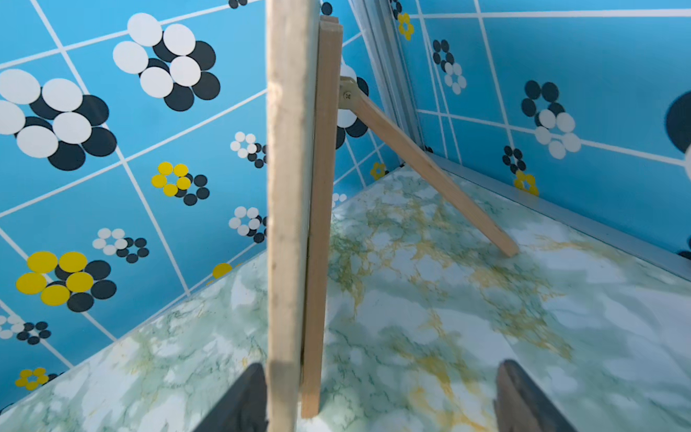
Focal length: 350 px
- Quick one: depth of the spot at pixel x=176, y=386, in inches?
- 14.7 in
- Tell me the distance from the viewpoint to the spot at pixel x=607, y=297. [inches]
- 10.9 in
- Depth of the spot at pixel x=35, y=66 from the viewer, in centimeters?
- 39.0 cm
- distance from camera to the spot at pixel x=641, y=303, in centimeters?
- 26.3 cm
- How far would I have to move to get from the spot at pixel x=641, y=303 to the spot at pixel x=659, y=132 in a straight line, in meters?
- 0.132 m
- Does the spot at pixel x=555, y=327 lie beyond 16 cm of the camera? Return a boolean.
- True
